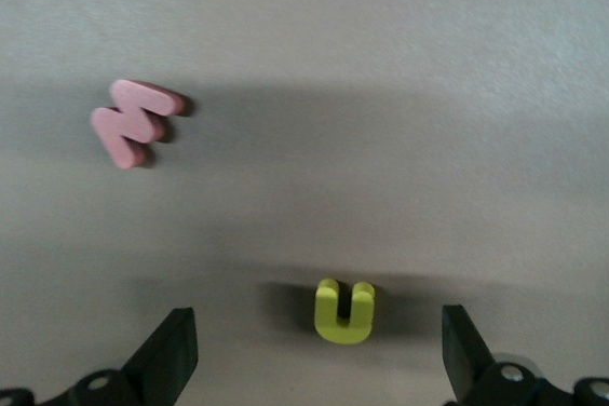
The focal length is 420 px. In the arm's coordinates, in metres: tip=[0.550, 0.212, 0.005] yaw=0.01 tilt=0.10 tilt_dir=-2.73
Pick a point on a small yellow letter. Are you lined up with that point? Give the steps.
Small yellow letter: at (344, 332)
Spot straight below the gripper: (321, 310)
Gap right in the picture ≈ 0.009 m
Gap up in the picture ≈ -0.009 m
Picture right, in the arm's axes = (cos(yaw), sin(yaw)) = (cos(0.01), sin(0.01)) = (1.000, 0.010)
Picture up, in the arm's axes = (-sin(yaw), cos(yaw)) = (-0.010, 1.000)
Move = gap right * picture right + gap up * picture up = 0.009 * (1.000, 0.010) + (-0.009) * (-0.010, 1.000) = (0.009, -0.009) m
New position = tip + move = (0.550, 0.212) + (0.009, -0.009) = (0.559, 0.203) m
Distance to move = sqrt(0.009^2 + (-0.009)^2) = 0.013 m
Lined up (within 0.02 m)? 0.013 < 0.02, so yes
